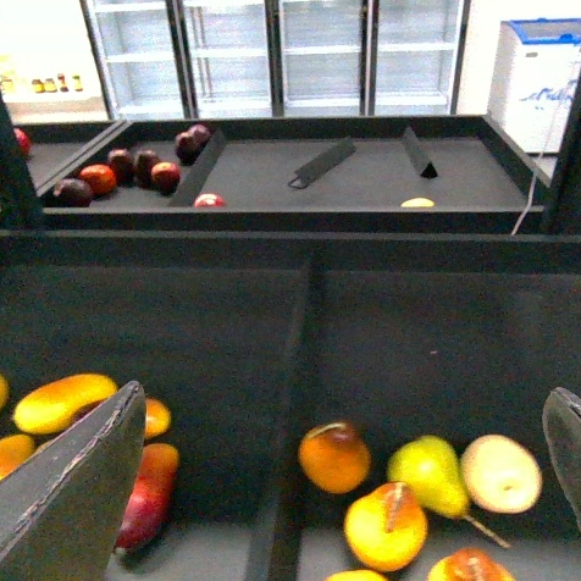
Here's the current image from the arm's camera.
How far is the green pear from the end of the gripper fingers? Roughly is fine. 18 inches
